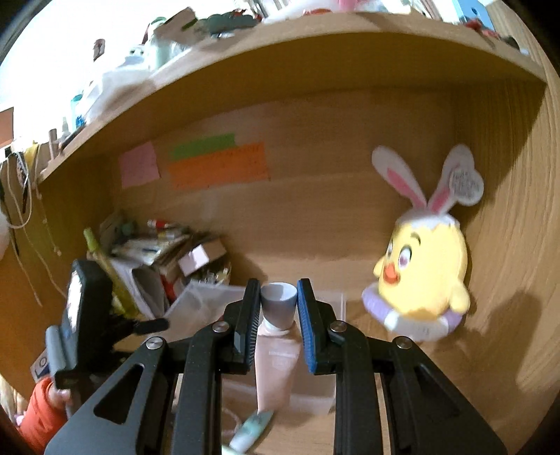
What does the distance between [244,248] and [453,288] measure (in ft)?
1.211

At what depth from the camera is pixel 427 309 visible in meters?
0.200

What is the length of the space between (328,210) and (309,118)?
153mm

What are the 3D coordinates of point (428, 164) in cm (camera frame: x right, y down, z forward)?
(23.8, -10.7, 26.4)

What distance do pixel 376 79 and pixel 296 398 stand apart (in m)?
0.360

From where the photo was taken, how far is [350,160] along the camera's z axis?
11.96 inches

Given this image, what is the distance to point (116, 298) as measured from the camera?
1.183ft

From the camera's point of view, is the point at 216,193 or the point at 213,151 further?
the point at 216,193

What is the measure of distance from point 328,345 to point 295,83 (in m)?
0.249

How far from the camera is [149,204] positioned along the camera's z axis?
1.476ft

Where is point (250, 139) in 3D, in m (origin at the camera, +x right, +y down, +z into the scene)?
(-0.042, -0.153, 0.330)

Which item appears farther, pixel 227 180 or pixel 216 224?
pixel 216 224

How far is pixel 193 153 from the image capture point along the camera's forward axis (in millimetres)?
365

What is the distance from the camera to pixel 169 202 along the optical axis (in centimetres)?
43.2

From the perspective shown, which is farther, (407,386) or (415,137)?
(415,137)

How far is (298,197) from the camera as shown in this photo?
35.6cm

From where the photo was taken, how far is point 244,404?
0.217 meters
